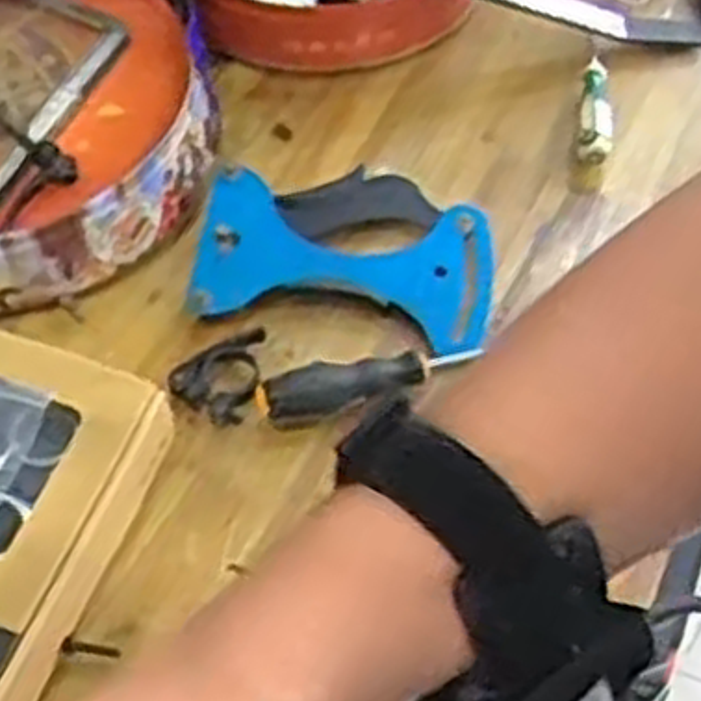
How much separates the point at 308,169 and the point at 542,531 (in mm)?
675

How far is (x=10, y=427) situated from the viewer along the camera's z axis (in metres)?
0.739

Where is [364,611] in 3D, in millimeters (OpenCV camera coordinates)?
(3, 55, 276)

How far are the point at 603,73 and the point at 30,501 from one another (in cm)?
51.9

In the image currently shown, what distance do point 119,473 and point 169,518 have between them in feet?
0.180

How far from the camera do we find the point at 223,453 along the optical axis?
2.638 ft

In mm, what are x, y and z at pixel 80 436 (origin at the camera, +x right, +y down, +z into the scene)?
(-154, 49, 754)

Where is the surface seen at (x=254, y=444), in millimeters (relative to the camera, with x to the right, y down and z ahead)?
(-58, 57, 805)

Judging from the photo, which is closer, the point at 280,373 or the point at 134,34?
the point at 280,373

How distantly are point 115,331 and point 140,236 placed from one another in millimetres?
73

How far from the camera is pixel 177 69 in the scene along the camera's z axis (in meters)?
0.879

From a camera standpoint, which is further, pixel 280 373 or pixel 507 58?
pixel 507 58

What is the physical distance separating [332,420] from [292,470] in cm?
3.9

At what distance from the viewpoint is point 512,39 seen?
962mm

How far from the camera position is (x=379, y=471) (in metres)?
0.293

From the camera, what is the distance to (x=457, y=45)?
96.4cm

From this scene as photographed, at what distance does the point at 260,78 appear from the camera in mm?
955

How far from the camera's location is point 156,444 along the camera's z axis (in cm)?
76.8

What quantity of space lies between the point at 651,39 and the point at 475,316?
0.964 ft

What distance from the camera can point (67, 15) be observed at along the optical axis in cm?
89.5

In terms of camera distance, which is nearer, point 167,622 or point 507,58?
point 167,622
